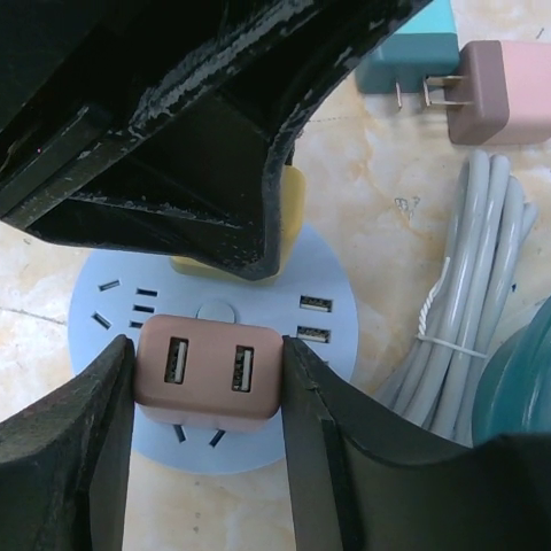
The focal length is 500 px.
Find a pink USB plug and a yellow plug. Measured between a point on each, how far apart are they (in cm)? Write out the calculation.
Pink USB plug: pixel (209, 362), depth ≈ 13.2 cm
Yellow plug: pixel (294, 184), depth ≈ 15.3 cm
Difference across the image ≈ 5.7 cm
Depth difference = 15.3 - 13.2 = 2.1 cm
Total distance = √(difference across the image² + depth difference²) = √(5.7² + 2.1²) = 6.1 cm
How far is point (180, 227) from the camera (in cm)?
13.5
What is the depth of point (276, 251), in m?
0.14
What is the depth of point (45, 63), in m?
0.07
